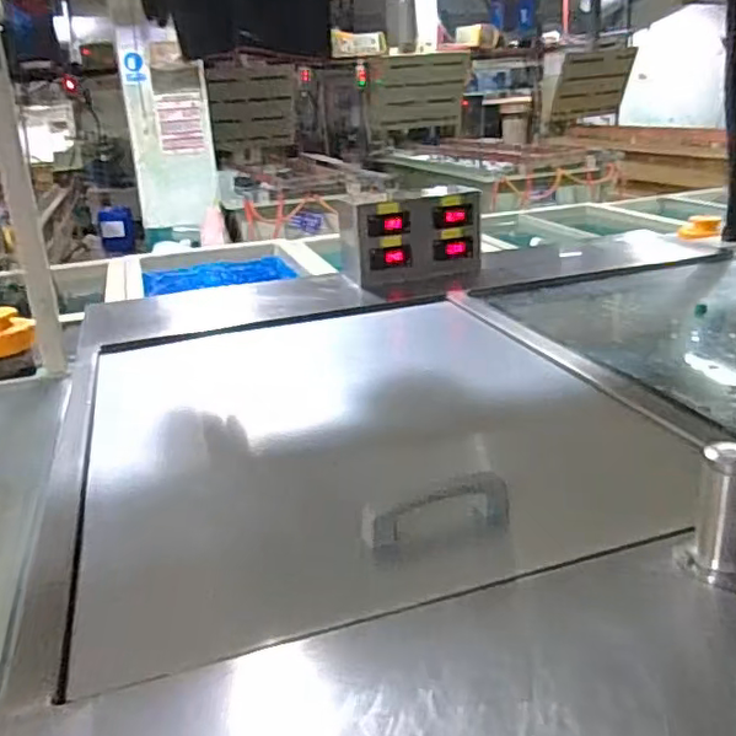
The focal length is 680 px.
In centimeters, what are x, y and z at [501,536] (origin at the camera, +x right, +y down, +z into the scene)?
(13.3, 16.7, 69.5)

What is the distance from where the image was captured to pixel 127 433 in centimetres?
114.9

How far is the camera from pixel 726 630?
54.1cm

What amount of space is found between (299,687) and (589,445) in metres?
0.511

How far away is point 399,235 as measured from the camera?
60.33 inches

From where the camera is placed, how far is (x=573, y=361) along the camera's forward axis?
105.1cm

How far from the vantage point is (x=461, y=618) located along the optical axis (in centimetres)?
56.5

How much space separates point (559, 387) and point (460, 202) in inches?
28.28

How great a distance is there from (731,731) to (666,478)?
38.9 cm

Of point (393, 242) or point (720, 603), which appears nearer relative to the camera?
point (720, 603)

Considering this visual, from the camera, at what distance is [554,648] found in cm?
52.3

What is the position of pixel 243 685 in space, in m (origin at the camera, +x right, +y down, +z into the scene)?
(-0.090, 0.228, 0.504)

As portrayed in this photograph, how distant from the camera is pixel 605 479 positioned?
2.735 ft

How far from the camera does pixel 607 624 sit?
1.798ft

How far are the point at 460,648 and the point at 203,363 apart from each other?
0.919 metres

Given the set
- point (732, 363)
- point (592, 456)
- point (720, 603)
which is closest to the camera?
point (720, 603)

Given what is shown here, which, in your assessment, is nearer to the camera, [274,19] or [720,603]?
[720,603]

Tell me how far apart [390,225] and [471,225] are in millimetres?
199

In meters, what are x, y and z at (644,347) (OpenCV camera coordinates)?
(0.461, -0.037, 1.155)

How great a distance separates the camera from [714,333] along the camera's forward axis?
107.7 centimetres

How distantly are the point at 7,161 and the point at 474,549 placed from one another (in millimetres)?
1063

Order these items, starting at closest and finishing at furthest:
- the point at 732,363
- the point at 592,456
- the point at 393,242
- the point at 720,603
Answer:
the point at 720,603
the point at 592,456
the point at 732,363
the point at 393,242

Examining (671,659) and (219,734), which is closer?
(219,734)
